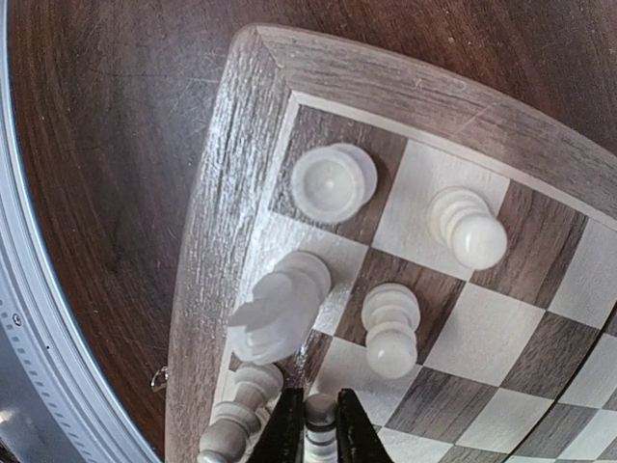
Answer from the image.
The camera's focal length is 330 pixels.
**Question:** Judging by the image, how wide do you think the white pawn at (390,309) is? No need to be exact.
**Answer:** 11 mm

